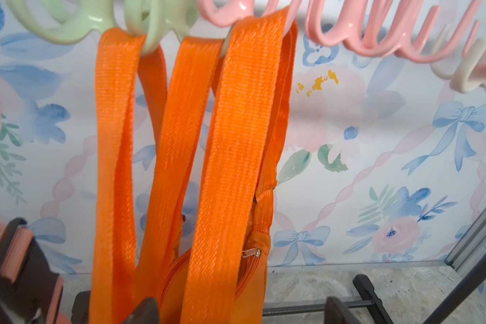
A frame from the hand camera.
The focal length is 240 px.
Q1. What does the arm have to do, in the gripper's frame, to bring its fingertips to the strap @ (250, 64)?
A1. Right 0.4 cm, then up 7.8 cm, then forward 5.7 cm

Q2. how to center the jaws on the pink hook @ (238, 9)? left or right, up or down, how much
A2. Left 0.2 cm, then up 10.1 cm

Q3. Can you tell how far the pink hook @ (238, 9) is from the camera?
A3. 12.5 cm

